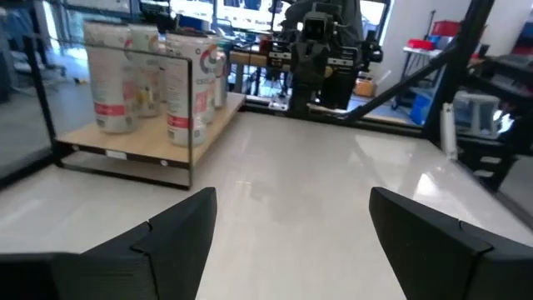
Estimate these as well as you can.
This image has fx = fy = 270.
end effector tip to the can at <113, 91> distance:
373 mm
